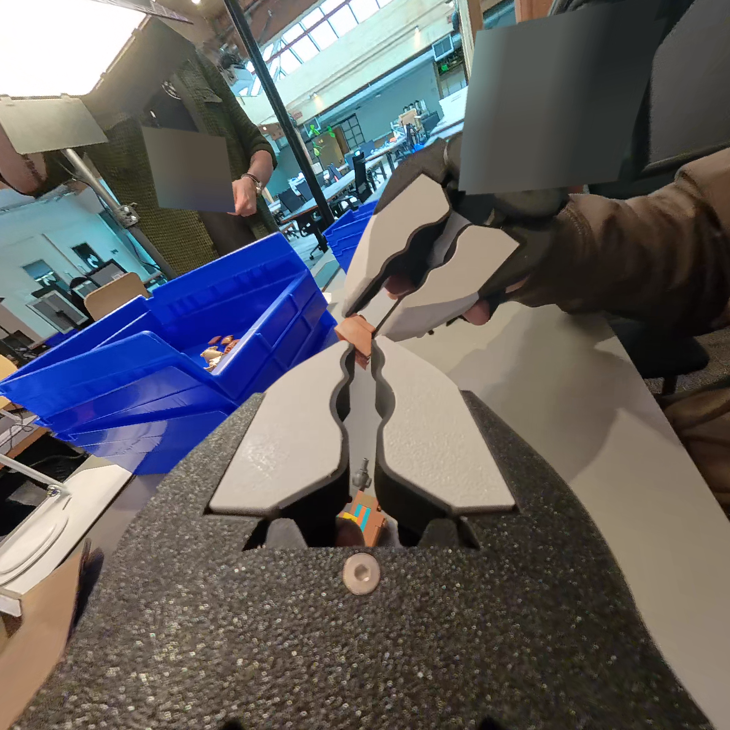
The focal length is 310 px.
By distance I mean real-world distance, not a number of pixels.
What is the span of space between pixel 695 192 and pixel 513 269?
22.7cm

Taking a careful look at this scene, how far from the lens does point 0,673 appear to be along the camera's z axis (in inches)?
9.95

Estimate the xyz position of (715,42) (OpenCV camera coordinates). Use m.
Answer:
(0.535, -0.493, 0.468)

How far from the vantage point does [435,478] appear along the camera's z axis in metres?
0.069

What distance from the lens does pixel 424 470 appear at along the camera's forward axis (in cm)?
7.1

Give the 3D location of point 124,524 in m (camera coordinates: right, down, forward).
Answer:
(-0.272, 0.181, 0.347)

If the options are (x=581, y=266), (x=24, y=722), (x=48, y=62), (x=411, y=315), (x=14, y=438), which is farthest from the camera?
(x=14, y=438)

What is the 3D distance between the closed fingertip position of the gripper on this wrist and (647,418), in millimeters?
210

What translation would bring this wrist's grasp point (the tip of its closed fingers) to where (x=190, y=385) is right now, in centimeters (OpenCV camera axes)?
(-13.4, 2.5, 9.3)

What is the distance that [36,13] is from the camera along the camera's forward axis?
412 millimetres

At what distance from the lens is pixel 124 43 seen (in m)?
0.541

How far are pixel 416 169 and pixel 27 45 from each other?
0.695 meters

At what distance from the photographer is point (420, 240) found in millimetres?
165

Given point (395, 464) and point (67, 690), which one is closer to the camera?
point (67, 690)

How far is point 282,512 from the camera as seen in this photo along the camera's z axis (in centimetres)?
6.3

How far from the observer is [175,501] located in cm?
6.5

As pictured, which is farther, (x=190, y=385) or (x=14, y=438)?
(x=14, y=438)

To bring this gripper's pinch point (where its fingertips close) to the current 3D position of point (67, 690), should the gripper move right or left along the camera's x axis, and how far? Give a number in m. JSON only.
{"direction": "left", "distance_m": 0.039}

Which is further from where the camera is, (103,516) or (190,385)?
(103,516)

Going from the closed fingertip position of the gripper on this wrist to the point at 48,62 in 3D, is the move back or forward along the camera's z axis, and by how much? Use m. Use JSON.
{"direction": "forward", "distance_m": 0.351}

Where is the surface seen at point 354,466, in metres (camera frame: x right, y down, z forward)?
(-0.010, 0.093, 0.280)

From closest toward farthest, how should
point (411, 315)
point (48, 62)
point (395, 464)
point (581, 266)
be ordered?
point (395, 464)
point (411, 315)
point (581, 266)
point (48, 62)

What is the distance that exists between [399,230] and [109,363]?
0.240m

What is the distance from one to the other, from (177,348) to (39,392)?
222 mm

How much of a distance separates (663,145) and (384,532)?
82.5 cm

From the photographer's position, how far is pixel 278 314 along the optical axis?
12.19 inches

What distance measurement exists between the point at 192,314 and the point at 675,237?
1.816 ft
